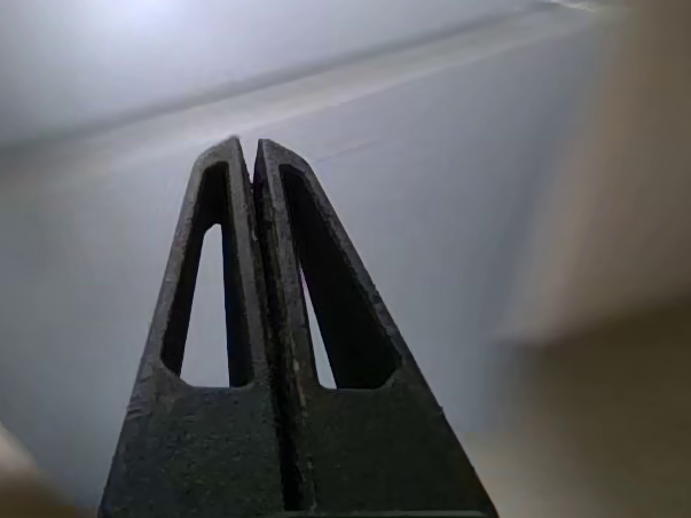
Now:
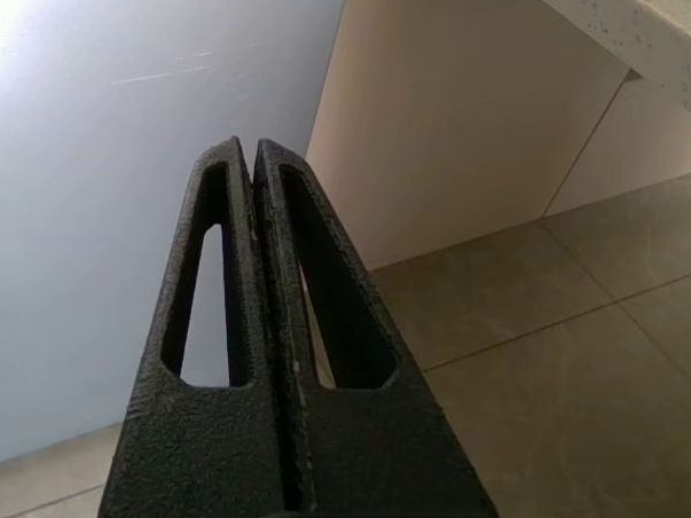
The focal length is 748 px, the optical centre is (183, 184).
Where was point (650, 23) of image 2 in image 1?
out of view
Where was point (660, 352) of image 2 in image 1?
out of view
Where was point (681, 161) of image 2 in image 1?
out of view
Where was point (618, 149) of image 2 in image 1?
out of view
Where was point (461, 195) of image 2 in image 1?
out of view
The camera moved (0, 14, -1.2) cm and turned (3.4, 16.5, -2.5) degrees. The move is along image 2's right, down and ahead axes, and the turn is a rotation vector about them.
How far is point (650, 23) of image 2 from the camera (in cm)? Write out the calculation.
In image 1: out of view, so can't triangulate
Depth: about 47.0 cm
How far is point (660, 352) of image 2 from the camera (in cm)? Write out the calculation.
In image 1: out of view, so can't triangulate
Depth: about 127.3 cm
